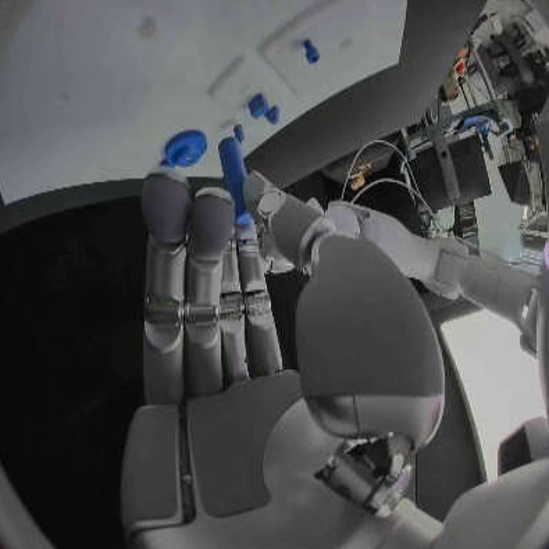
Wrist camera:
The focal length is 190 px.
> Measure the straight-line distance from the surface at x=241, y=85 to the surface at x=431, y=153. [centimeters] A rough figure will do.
115
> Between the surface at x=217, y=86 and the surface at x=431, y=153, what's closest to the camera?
surface at x=217, y=86
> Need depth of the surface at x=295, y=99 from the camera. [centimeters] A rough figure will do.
22
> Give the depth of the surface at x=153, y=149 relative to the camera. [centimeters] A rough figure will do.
19
